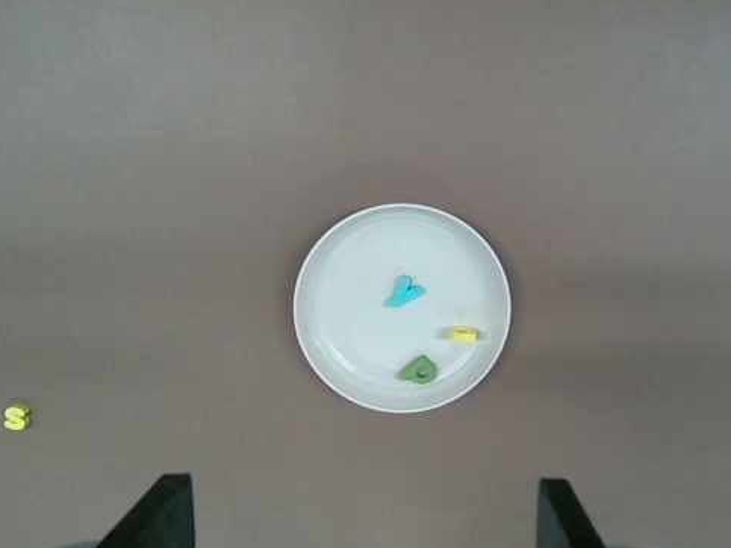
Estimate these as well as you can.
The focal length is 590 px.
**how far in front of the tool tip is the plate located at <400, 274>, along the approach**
388 millimetres.

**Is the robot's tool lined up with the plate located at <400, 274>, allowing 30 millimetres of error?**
Yes.

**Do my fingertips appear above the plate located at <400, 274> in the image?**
No.

